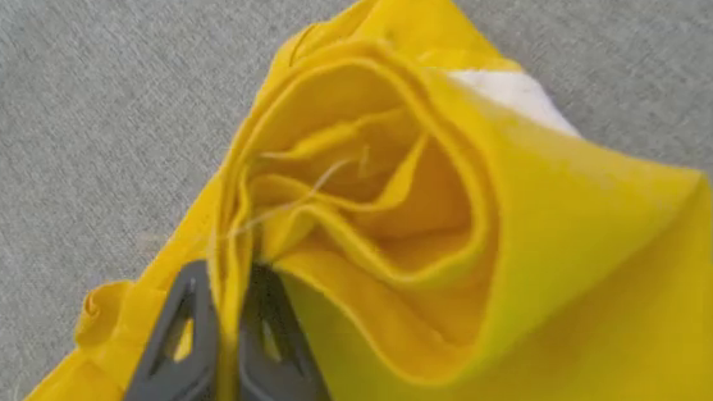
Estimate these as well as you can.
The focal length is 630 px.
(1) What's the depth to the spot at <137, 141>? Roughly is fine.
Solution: Somewhere near 18 centimeters.
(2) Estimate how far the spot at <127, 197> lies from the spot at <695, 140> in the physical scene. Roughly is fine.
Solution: Around 14 centimeters, point to point.
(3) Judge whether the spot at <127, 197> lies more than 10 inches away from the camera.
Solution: No.
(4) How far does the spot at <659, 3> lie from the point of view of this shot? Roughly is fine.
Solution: Somewhere near 17 centimeters.
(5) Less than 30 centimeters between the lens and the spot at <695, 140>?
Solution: Yes.
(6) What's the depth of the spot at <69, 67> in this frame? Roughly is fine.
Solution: Looks like 19 centimeters.
